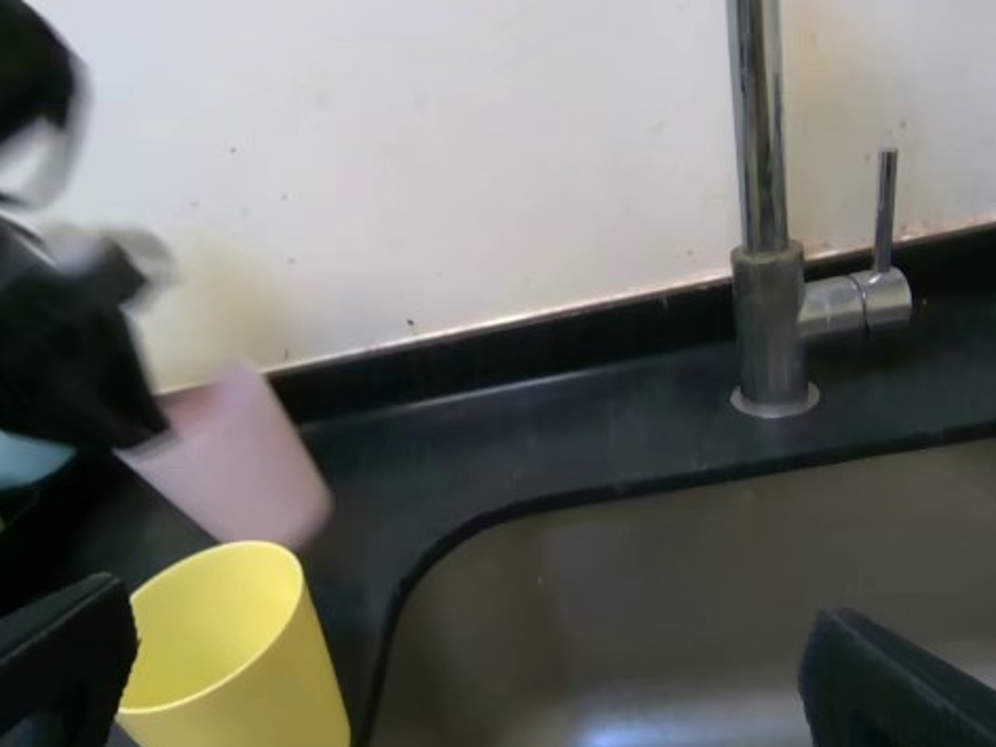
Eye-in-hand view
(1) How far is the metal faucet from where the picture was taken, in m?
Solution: 0.37 metres.
